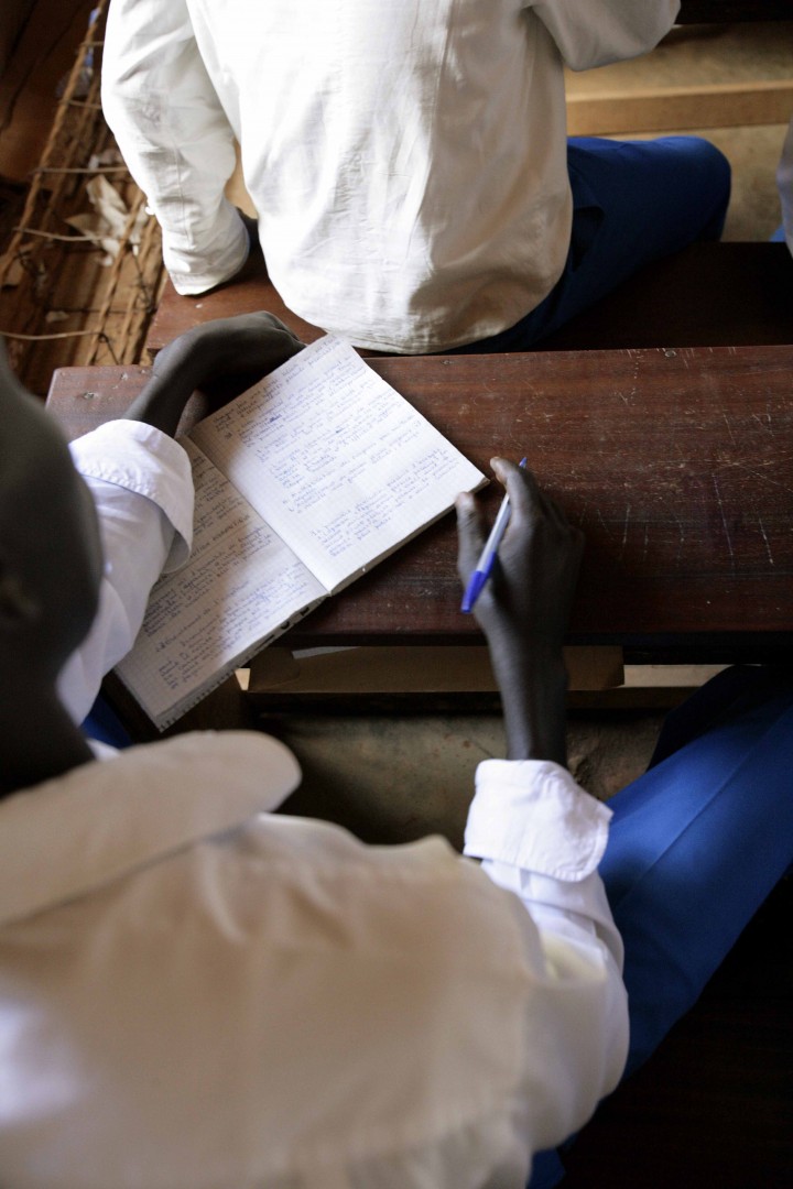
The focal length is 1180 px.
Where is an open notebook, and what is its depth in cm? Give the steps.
Pixel: (288, 517)
Endpoints: (138, 699), (391, 389)
Apparent size = sqrt((391 - 138)^2 + (699 - 389)^2) = 400 px
Physical size ≈ 28.4 cm
Distance = focal length * physical size / apparent size = 1180 * 28.4 / 400 = 83.8 cm
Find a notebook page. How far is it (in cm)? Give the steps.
Pixel: (337, 459)
Endpoints: (232, 404), (442, 514)
Apparent size = sqrt((442 - 232)^2 + (514 - 404)^2) = 237 px
Physical size ≈ 17.1 cm
Distance = focal length * physical size / apparent size = 1180 * 17.1 / 237 = 85.1 cm
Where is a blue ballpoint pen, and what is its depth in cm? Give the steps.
Pixel: (488, 555)
Endpoints: (466, 611), (524, 459)
Apparent size = sqrt((524 - 466)^2 + (611 - 459)^2) = 163 px
Physical size ≈ 10.7 cm
Distance = focal length * physical size / apparent size = 1180 * 10.7 / 163 = 77.5 cm
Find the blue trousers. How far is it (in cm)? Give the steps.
Pixel: (625, 222)
Endpoints: (460, 353), (707, 142)
Apparent size = sqrt((707 - 460)^2 + (353 - 142)^2) = 325 px
Physical size ≈ 32.4 cm
Distance = focal length * physical size / apparent size = 1180 * 32.4 / 325 = 117.6 cm
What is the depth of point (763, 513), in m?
0.82
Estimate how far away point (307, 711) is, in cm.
128.5
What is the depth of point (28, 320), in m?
1.58
